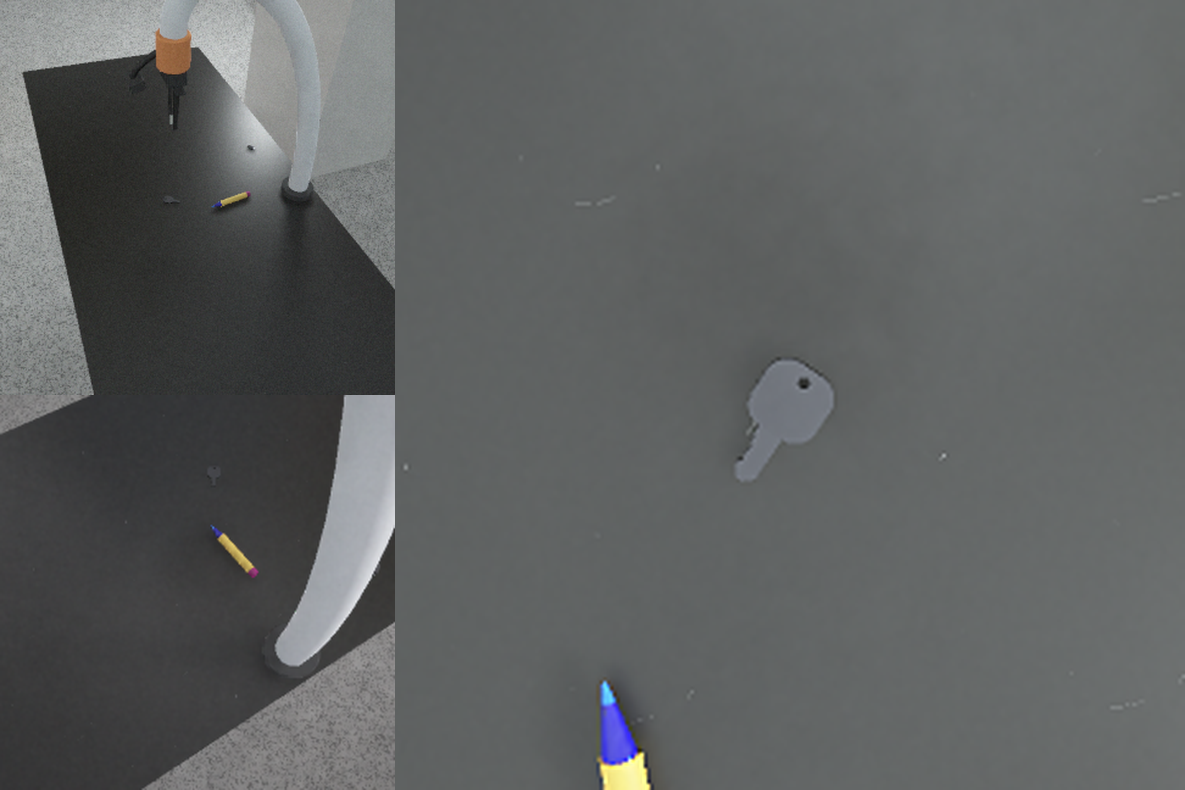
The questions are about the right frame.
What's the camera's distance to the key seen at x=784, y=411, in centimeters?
About 36.5 cm

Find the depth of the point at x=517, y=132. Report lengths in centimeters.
About 35.4 cm

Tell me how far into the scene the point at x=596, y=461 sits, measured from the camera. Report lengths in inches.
About 14.7 in

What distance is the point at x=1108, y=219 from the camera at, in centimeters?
About 35.5 cm

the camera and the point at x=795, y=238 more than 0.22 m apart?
Yes

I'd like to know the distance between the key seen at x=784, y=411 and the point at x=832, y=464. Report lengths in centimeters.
About 2.5 cm

